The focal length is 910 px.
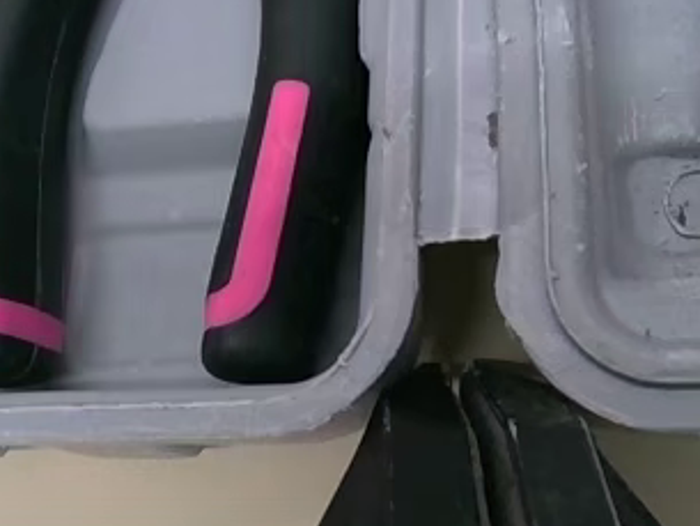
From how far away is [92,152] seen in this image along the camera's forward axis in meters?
0.121

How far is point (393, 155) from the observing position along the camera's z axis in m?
0.093

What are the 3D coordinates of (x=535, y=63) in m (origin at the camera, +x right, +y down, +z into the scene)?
(0.019, -0.020, 0.093)

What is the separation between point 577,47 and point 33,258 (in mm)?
65

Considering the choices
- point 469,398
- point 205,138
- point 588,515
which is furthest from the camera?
point 205,138

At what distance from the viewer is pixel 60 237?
0.375ft

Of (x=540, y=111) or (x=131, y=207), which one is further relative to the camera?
(x=131, y=207)

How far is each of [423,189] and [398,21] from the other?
0.021m

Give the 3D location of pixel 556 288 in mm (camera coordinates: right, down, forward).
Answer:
(19, 2, 83)

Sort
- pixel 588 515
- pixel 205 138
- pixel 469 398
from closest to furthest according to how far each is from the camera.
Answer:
1. pixel 588 515
2. pixel 469 398
3. pixel 205 138

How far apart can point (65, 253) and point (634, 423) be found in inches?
2.90

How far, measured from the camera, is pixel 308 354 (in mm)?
93

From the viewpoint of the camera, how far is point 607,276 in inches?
3.32

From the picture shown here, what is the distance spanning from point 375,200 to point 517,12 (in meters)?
0.025

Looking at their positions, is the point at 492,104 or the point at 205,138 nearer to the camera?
the point at 492,104

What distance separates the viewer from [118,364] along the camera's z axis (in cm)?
11.0

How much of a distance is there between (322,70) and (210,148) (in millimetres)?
24

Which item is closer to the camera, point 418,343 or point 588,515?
point 588,515

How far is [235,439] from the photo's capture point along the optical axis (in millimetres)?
88

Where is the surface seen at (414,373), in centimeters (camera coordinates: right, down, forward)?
(0.7, 1.1, 9.3)

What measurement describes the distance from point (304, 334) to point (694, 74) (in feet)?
0.167

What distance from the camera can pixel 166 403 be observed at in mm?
90

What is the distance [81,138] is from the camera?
4.76 inches
